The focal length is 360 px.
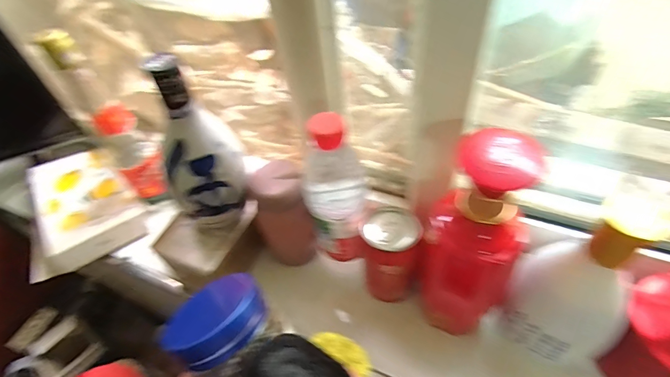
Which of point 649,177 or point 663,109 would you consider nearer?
point 649,177

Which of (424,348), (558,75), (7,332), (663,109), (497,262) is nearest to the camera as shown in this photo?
(497,262)

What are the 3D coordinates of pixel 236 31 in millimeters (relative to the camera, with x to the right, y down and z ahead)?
(-189, -301, 697)

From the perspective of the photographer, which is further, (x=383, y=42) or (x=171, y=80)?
(x=383, y=42)

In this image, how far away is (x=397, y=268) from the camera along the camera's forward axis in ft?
1.21

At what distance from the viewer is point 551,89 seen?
2.07 meters

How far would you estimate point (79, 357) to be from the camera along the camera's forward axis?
0.54 meters

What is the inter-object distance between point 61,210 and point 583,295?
0.64 metres

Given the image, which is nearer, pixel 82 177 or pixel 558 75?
pixel 82 177

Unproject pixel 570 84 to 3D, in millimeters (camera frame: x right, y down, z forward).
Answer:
(1314, -579, 2024)

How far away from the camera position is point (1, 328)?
2.200 ft

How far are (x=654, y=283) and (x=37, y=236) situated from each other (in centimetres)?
72.6

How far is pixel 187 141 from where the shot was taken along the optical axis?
13.50 inches

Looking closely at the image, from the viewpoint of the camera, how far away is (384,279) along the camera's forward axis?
0.40 metres

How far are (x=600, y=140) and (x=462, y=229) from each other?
0.48 metres

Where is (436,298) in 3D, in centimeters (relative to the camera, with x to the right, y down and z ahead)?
(9.8, 10.6, 35.1)

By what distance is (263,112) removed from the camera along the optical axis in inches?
21.08

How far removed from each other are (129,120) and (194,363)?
0.37m

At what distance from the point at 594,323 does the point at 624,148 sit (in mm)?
429

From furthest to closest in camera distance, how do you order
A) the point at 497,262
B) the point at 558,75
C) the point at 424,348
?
the point at 558,75 → the point at 424,348 → the point at 497,262

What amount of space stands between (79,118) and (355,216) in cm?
52.2

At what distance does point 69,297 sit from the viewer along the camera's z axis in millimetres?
738

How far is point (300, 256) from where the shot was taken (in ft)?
1.55
